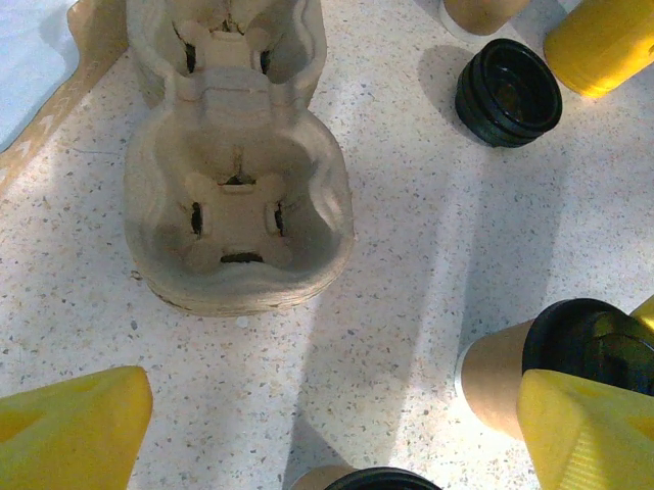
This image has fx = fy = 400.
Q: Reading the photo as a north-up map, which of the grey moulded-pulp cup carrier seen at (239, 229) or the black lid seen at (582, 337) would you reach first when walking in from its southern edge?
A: The black lid.
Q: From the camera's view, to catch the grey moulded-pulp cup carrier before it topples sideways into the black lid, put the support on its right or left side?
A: Right.
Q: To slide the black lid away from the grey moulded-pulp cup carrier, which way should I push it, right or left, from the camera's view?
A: Right.
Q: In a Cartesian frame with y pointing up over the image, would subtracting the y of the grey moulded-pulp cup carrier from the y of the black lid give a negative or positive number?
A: Negative.
